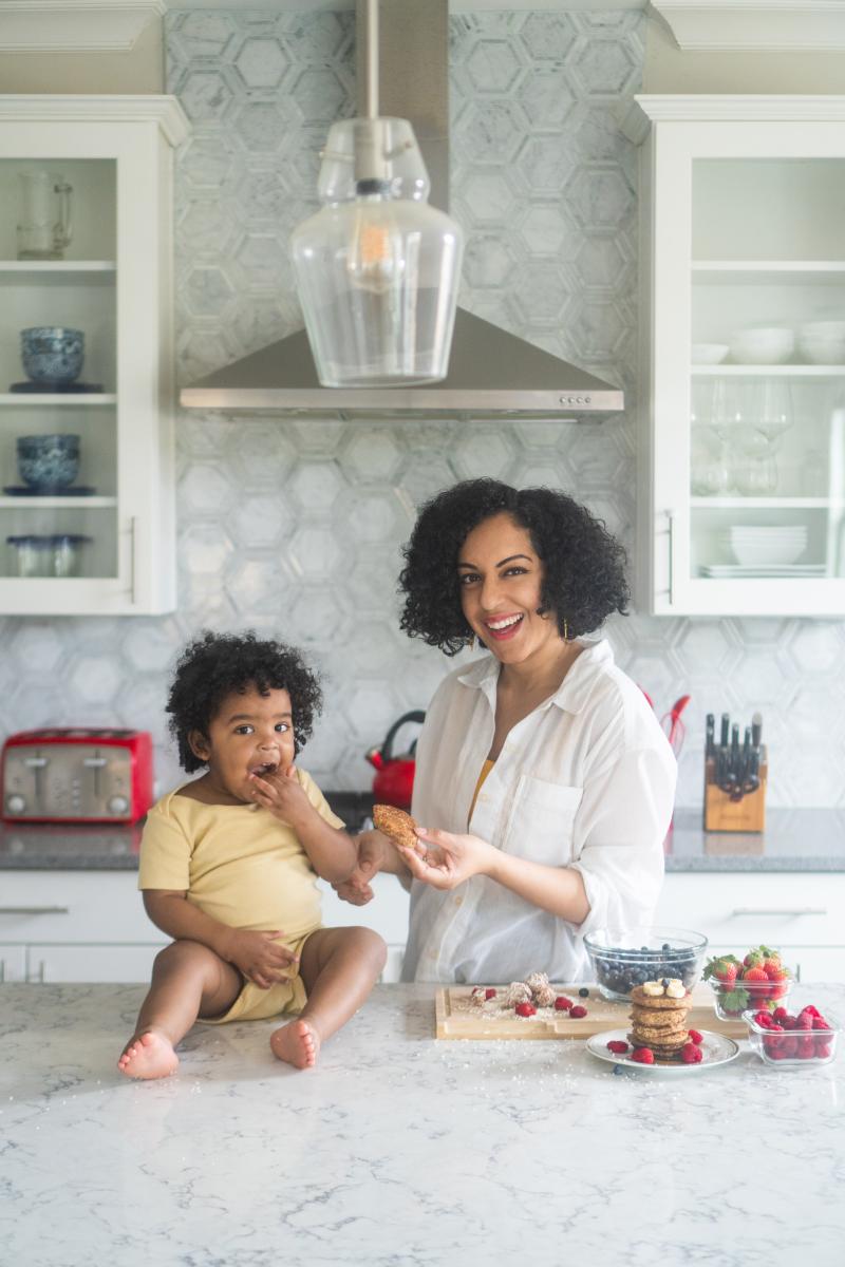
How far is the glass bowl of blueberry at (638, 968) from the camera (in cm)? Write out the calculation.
Opposite edges: (585, 952), (707, 947)
True size ~ 14.9 cm
Size in the image = sqrt((707 - 585)**2 + (952 - 947)**2) = 122 px
Focal length ~ 1330 px
Depth = focal length * true size / size in the image = 1330 * 14.9 / 122 = 162.4 cm
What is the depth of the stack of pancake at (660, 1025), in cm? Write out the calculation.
Opposite edges: (661, 980), (661, 1059)
True size ~ 8.8 cm
Size in the image = 1059 - 980 = 79 px
Depth = focal length * true size / size in the image = 1330 * 8.8 / 79 = 148.2 cm
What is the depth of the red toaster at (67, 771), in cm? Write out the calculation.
Opposite edges: (0, 776), (153, 776)
True size ~ 36.3 cm
Size in the image = 153 - 0 = 153 px
Depth = focal length * true size / size in the image = 1330 * 36.3 / 153 = 315.5 cm
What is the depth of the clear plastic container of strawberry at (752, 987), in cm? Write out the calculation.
Opposite edges: (712, 991), (790, 971)
True size ~ 9.6 cm
Size in the image = sqrt((790 - 712)**2 + (991 - 971)**2) = 81 px
Depth = focal length * true size / size in the image = 1330 * 9.6 / 81 = 157.6 cm
